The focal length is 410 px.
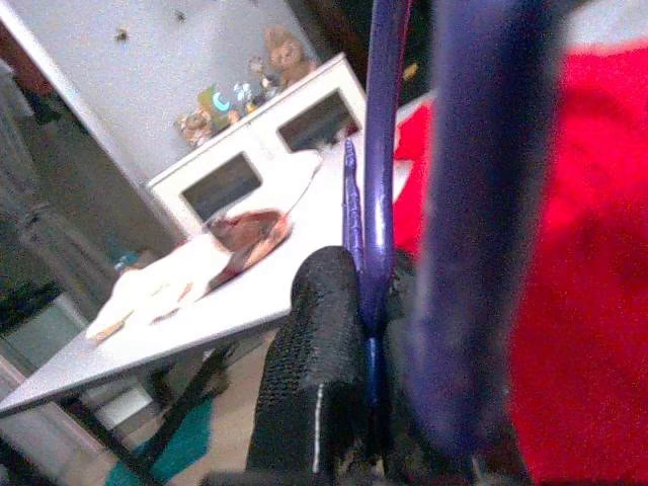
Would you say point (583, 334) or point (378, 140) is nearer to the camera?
point (378, 140)

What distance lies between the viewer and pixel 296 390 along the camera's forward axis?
59mm

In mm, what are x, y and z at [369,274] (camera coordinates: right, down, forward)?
(8, 5, 70)

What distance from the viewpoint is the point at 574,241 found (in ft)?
0.81

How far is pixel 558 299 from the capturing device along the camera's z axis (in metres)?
0.27

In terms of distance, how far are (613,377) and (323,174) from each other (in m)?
0.58

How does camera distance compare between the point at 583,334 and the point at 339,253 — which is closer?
the point at 339,253

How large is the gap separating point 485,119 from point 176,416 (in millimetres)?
926

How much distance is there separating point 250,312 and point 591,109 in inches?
12.67

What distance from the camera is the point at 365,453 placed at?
0.06 metres

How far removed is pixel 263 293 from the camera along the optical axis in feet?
1.32

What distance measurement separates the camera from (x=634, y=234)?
231 millimetres

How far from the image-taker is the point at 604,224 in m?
0.24

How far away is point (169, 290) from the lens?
22.04 inches

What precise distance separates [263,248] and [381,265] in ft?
1.49

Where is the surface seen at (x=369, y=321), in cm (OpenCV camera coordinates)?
(0.8, 1.3, 7.1)
